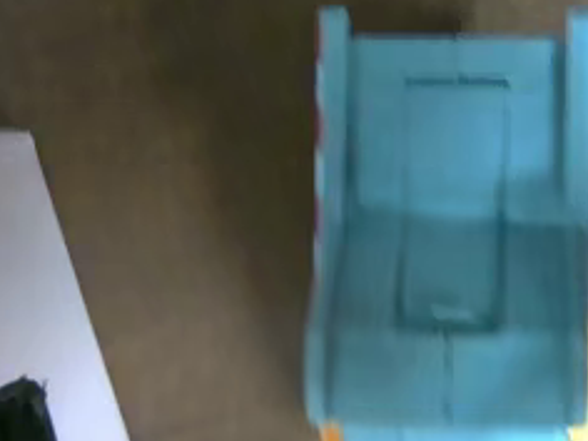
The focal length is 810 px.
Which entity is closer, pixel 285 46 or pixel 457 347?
pixel 457 347

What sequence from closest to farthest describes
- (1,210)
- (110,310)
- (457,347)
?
(457,347)
(1,210)
(110,310)

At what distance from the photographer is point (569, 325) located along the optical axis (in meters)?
0.13

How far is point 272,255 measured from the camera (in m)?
0.21

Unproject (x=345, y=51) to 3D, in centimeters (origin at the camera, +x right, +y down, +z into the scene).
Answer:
(0.9, -2.9, 14.0)

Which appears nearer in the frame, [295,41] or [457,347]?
[457,347]

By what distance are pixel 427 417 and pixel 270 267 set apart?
0.285 feet

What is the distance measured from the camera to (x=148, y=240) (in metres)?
0.22

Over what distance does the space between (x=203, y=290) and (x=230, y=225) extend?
0.059ft

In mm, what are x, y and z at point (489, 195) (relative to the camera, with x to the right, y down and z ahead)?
(34, -4, 136)

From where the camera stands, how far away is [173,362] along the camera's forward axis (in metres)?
0.22

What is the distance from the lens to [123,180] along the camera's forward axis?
0.22 meters

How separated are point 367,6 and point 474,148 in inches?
2.97

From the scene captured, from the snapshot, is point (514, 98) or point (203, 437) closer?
point (514, 98)

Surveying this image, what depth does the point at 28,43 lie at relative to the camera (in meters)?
0.22

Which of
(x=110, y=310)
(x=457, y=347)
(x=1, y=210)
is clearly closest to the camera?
(x=457, y=347)

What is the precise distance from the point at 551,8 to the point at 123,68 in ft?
0.36

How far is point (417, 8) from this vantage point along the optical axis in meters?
0.20

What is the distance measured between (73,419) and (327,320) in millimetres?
98

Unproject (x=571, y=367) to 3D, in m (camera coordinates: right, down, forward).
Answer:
(0.045, 0.024, 0.128)

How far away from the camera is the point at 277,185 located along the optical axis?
209mm

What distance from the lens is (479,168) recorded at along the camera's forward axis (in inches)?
5.36

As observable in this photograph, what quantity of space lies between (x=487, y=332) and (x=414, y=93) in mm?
42
